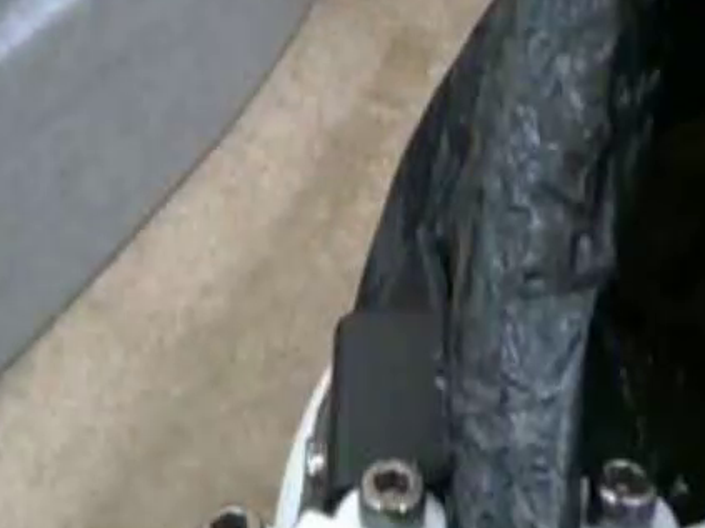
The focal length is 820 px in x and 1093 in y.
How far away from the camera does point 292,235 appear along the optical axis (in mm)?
638

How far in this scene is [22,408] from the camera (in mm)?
551

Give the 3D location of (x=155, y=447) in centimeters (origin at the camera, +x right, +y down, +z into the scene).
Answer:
(-12.9, 9.1, 53.9)

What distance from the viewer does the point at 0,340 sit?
0.550 m

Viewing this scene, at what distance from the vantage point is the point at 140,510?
1.694 feet

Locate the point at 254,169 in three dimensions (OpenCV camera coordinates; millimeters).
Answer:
(-79, -58, 675)

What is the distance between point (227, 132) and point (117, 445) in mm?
235

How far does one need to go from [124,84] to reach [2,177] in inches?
3.85

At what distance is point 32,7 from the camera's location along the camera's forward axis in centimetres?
49.0

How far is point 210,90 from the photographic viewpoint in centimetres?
64.9

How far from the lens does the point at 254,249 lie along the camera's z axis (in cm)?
63.0

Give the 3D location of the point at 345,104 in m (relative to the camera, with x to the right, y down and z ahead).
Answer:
(-0.004, -0.105, 0.720)

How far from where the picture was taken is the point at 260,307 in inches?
23.71

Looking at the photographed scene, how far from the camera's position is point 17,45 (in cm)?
48.0
